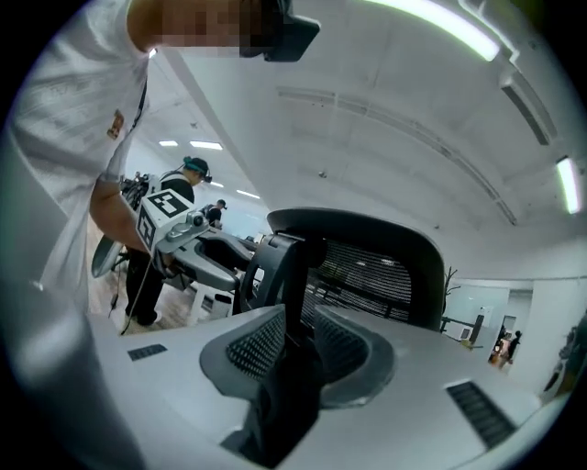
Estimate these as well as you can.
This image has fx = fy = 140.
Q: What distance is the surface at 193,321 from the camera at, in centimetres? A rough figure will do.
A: I'd say 130 centimetres.
